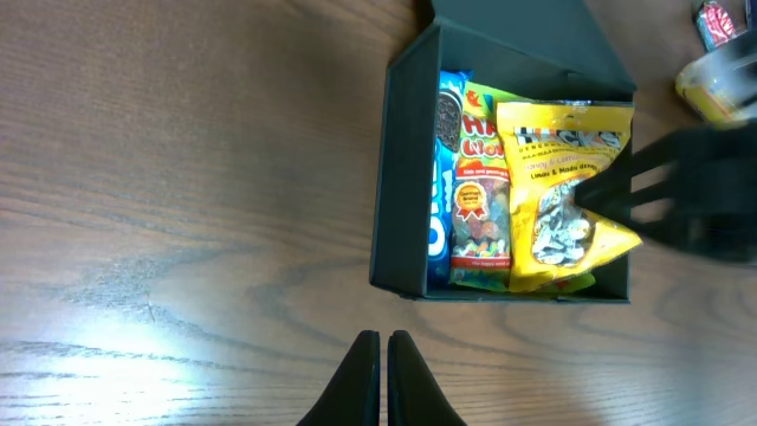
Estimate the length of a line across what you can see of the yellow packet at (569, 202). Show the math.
Real size ≈ 14.3 cm
Opposite edges: (564, 104), (574, 275)
Apparent size = √((574 − 564)² + (275 − 104)²) = 171 px
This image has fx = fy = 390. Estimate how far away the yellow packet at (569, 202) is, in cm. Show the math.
Depth = focal length × real size ÷ apparent size = 390 × 14.3 ÷ 171 = 32.6 cm
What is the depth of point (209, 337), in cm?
26.0
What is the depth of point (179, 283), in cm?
25.5
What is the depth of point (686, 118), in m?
0.489
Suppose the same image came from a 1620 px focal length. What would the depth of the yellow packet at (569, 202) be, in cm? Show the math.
Depth = focal length × real size ÷ apparent size = 1620 × 14.3 ÷ 171 = 135.5 cm
